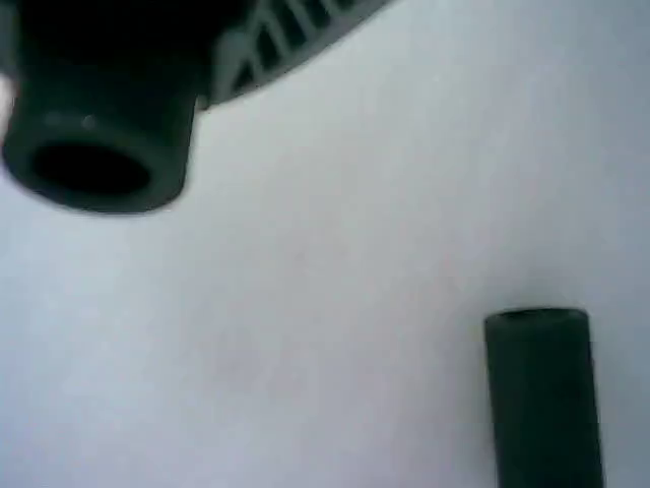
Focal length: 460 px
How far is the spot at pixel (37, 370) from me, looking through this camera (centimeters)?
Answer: 18.5 cm
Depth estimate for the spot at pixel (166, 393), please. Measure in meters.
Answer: 0.190 m
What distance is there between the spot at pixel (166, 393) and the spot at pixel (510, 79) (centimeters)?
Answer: 21.8 cm
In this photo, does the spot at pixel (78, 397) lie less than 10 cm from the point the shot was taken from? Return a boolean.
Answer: false
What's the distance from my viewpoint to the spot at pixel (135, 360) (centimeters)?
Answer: 19.0 cm
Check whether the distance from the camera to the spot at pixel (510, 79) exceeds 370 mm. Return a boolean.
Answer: false
